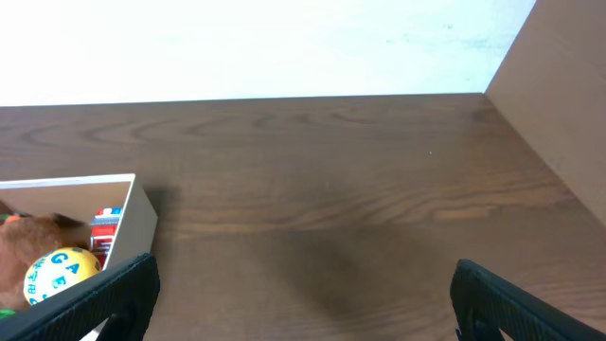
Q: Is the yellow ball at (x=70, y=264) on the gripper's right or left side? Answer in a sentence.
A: Relative to my fingers, the yellow ball at (x=70, y=264) is on my left.
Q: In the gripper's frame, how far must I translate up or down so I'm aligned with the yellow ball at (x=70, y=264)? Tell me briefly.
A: Move the gripper 14.7 cm down.
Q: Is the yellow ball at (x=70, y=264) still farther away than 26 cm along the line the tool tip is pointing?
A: no
